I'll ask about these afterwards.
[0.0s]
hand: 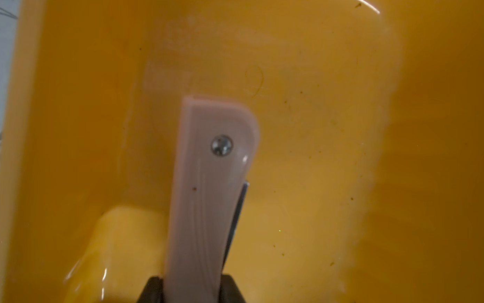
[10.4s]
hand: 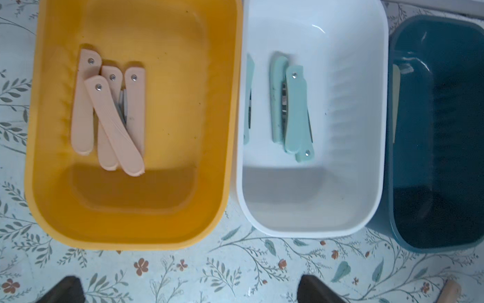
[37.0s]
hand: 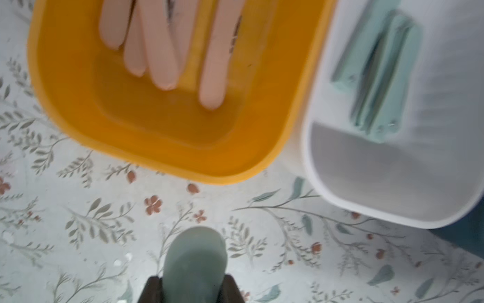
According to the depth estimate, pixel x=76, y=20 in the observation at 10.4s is 20.1 cm from the camera.
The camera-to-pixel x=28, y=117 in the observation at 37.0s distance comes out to 15.9 cm.
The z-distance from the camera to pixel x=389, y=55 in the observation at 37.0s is 22.9 cm.
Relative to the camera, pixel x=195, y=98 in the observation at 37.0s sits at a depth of 19.7 cm.
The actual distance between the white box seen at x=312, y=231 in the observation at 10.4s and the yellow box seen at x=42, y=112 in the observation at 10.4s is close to 26.2 cm.
